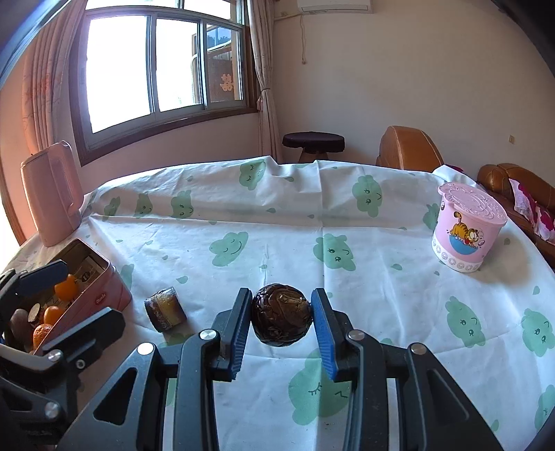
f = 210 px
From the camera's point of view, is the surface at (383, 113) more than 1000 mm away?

yes

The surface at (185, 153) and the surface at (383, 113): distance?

1904 mm

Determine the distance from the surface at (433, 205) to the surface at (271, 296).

298 mm

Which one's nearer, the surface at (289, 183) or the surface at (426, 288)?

the surface at (426, 288)

